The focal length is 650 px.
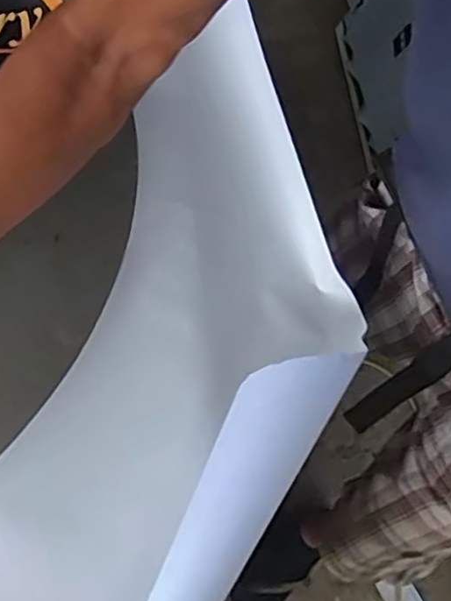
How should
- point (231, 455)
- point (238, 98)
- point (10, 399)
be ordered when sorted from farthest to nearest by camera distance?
point (238, 98) > point (10, 399) > point (231, 455)

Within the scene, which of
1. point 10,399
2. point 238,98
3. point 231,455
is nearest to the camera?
point 231,455

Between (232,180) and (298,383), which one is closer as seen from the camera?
(298,383)

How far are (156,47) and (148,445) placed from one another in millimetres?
321

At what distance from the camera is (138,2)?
1.046ft

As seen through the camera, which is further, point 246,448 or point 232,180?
point 232,180

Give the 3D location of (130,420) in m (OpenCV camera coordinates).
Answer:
(-0.081, 0.098, 0.542)

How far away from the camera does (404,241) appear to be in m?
0.644

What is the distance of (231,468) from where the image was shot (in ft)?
1.598

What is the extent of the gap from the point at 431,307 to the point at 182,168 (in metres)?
0.261

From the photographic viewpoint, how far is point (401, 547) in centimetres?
75.2

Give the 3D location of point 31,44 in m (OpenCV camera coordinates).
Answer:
(-0.112, -0.148, 0.347)

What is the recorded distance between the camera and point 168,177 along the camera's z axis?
59.9 centimetres

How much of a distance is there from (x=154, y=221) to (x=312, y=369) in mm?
199

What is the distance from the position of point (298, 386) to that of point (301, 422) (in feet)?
0.085

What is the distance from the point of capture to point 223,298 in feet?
1.979

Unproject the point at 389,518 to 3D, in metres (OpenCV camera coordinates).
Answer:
(0.164, 0.223, 0.738)

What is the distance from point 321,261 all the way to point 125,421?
0.235 m

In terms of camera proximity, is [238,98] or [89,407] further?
[238,98]

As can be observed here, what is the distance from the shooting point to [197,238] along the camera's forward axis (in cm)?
60.8

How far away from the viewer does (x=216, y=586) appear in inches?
17.84

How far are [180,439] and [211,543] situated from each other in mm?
101

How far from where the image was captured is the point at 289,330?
601 mm
